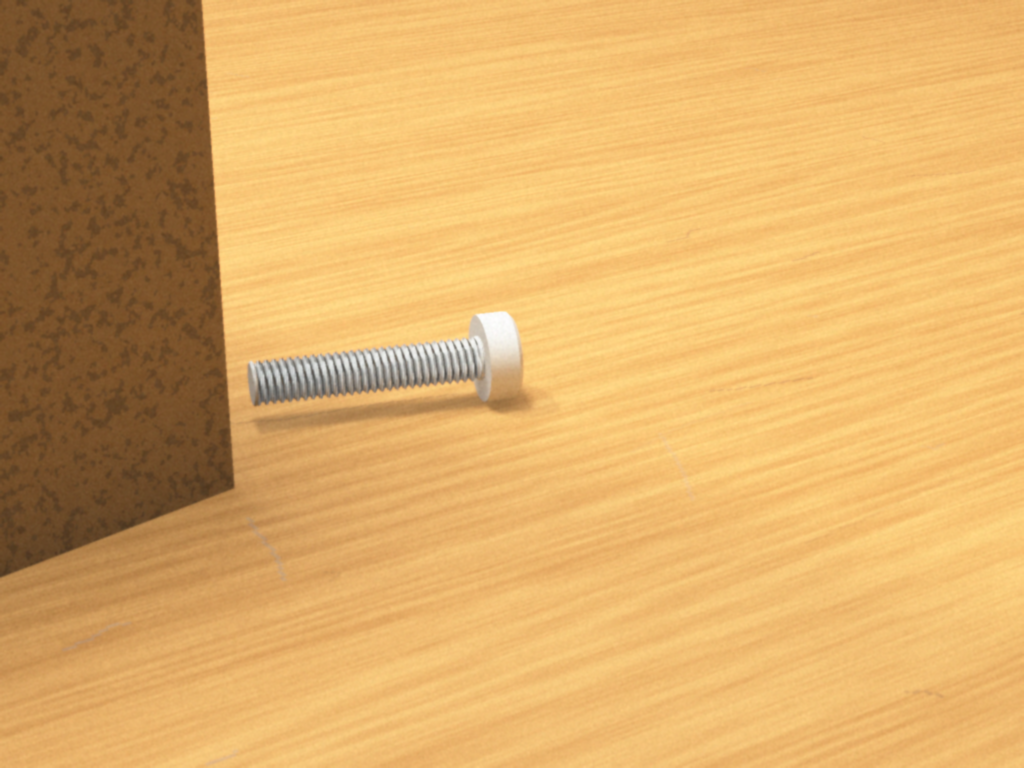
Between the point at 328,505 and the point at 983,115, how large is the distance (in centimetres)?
28.7

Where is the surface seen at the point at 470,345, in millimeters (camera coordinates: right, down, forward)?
(-7, -7, 362)

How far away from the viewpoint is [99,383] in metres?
0.309

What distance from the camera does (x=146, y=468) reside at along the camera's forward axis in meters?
0.320

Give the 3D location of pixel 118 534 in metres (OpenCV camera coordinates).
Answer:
(-0.060, 0.023, 0.318)

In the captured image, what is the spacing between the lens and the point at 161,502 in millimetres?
324

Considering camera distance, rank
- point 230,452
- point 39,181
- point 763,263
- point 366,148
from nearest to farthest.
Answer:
1. point 39,181
2. point 230,452
3. point 763,263
4. point 366,148

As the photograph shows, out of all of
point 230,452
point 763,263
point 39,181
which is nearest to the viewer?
point 39,181

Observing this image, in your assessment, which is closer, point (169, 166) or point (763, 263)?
point (169, 166)

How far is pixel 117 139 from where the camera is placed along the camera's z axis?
0.301 metres

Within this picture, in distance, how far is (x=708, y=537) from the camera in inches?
12.38

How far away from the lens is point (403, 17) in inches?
26.96

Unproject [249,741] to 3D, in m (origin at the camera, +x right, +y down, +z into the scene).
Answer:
(-0.033, 0.044, 0.261)

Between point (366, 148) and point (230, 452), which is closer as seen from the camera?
point (230, 452)

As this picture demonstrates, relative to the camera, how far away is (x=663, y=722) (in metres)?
0.264

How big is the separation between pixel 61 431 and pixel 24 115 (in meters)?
0.047

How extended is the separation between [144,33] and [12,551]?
7.7cm

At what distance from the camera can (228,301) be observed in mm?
420

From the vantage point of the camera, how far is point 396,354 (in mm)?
360

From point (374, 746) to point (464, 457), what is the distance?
0.091 meters

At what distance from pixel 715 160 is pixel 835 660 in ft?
0.830

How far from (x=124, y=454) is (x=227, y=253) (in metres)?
0.139
